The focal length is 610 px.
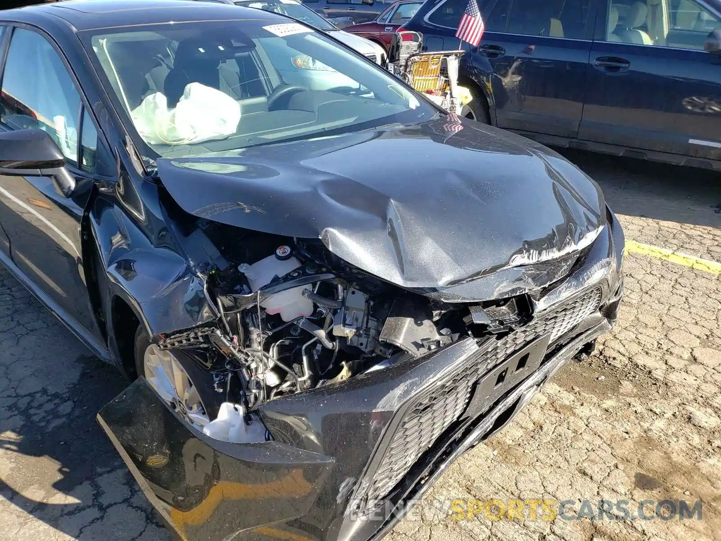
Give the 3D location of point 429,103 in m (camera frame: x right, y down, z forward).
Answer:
(0.38, -0.92, 3.36)

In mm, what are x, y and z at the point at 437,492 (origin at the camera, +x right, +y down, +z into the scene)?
(302, 873, 2406)

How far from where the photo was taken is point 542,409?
2840 millimetres

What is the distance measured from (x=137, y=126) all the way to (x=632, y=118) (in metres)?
4.29

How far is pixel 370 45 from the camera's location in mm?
8078

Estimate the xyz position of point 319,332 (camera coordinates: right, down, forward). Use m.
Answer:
(-0.13, 0.20, 1.93)

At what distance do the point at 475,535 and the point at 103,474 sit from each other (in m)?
1.51

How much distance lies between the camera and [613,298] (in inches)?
105

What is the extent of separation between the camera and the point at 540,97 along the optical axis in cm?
569

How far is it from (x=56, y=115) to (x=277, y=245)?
1.37 m

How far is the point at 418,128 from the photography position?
9.55ft

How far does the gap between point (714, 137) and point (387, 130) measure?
11.1 feet

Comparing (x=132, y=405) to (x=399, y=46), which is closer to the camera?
(x=132, y=405)

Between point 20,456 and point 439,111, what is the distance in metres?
2.60

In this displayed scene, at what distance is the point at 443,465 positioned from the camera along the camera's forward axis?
6.57ft

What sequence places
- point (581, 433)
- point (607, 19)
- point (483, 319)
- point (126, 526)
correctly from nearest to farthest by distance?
point (483, 319), point (126, 526), point (581, 433), point (607, 19)

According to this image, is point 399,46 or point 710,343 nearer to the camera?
point 710,343

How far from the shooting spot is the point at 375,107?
311cm

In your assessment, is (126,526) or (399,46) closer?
(126,526)

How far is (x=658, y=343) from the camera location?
330cm

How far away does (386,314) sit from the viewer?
1.94 metres

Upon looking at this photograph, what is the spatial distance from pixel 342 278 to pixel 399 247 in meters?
0.24

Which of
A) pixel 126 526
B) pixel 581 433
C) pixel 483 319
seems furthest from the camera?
pixel 581 433
